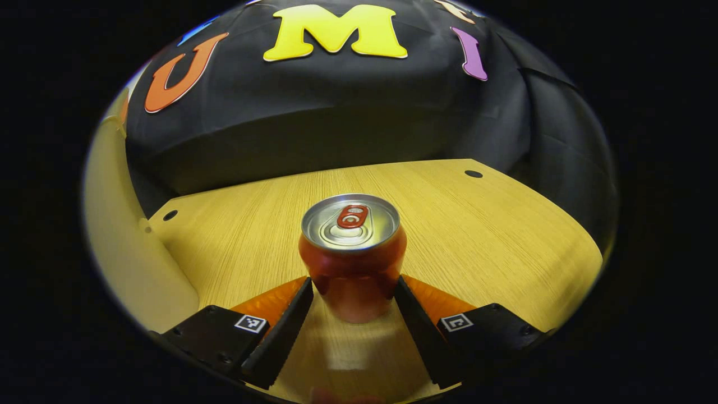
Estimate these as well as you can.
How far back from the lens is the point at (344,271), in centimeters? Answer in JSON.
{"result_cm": 9}
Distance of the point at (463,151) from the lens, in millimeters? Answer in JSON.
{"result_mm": 499}
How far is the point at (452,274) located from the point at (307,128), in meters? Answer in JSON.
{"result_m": 0.40}
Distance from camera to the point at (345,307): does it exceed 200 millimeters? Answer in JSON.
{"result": false}
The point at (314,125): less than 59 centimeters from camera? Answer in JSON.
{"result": true}
